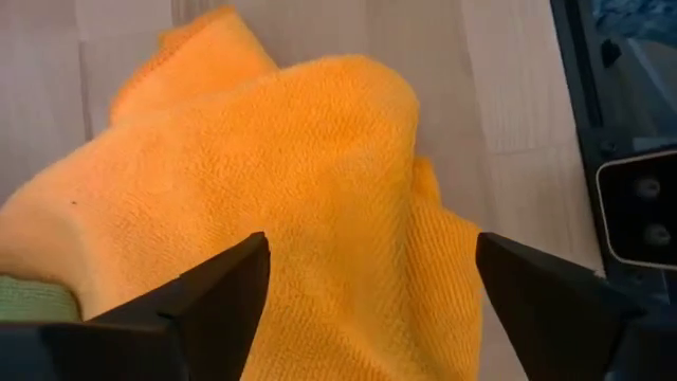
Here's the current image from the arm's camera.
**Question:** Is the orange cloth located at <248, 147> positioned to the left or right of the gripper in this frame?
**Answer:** Left, that's it.

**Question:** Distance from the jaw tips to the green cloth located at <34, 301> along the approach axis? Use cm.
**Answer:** That'd be 1 centimetre.

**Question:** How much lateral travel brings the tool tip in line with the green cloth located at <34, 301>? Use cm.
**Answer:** 13 centimetres to the left to line up with the green cloth located at <34, 301>.

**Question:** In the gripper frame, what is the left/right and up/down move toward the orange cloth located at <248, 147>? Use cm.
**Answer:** Aligning the claw with the orange cloth located at <248, 147> in gripper coordinates takes 4 centimetres to the left and 3 centimetres up.

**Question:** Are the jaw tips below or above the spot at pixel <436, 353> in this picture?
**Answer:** The jaw tips appear above the spot at pixel <436, 353> in the picture.

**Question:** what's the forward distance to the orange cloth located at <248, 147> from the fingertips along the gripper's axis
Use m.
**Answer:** Estimated 0.02 metres.

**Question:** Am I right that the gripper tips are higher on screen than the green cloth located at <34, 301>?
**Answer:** Yes.

